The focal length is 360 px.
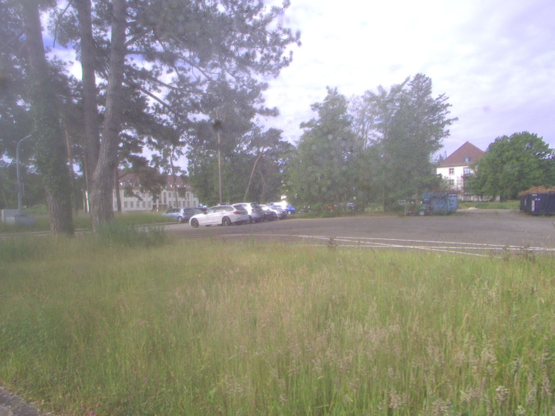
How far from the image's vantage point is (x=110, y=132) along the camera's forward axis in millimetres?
12177

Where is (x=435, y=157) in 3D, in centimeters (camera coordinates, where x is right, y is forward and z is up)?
(1249, 2899, 382)

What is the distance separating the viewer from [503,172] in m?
67.7

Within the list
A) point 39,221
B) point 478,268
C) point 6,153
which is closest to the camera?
point 478,268

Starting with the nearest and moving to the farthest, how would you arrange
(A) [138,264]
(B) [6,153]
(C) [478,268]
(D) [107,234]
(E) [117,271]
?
(C) [478,268] → (E) [117,271] → (A) [138,264] → (D) [107,234] → (B) [6,153]

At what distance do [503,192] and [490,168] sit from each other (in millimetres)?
4769

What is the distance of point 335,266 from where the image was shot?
5.81 metres

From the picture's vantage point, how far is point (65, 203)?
1168 centimetres

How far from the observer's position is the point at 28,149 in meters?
35.4

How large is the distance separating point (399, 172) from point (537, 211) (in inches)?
402

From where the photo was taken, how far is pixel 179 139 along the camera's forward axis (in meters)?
16.5

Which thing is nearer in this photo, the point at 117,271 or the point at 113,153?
the point at 117,271

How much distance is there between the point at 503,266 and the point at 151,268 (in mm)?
5773

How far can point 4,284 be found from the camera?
5502mm

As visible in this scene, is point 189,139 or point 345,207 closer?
point 189,139

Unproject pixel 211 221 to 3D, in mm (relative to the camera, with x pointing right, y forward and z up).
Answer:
(-4693, 25063, -948)

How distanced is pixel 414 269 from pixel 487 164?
246 feet

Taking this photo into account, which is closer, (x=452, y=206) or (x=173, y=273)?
(x=173, y=273)

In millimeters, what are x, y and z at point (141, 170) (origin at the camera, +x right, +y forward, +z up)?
(-14702, 37962, 3936)

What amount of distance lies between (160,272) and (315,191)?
23.0 meters

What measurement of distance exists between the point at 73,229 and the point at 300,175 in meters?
21.0

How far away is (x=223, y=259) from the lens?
7.19m

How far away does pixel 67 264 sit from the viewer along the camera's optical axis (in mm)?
7240
